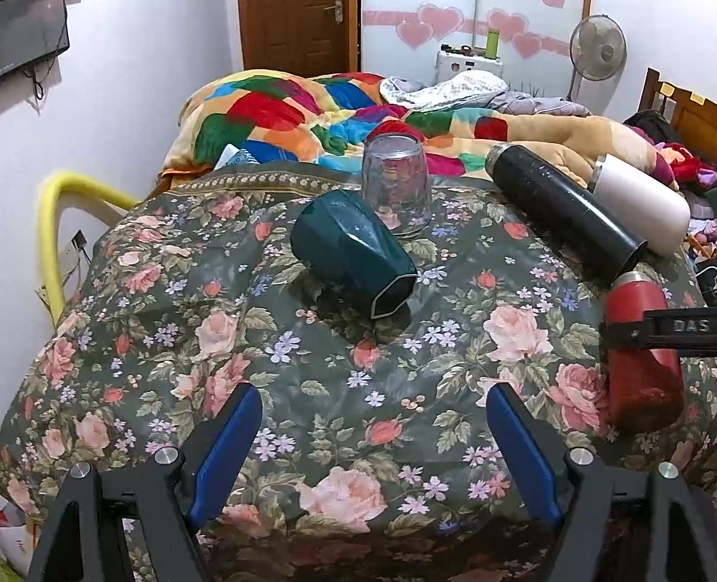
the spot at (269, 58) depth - 2.16 m
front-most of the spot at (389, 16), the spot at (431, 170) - The spot at (431, 170)
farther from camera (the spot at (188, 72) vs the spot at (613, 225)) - The spot at (188, 72)
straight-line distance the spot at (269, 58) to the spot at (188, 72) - 0.86 m
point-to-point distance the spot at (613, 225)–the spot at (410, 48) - 2.02 m
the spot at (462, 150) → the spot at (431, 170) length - 0.14 m
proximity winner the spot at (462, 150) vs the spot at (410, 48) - The spot at (462, 150)
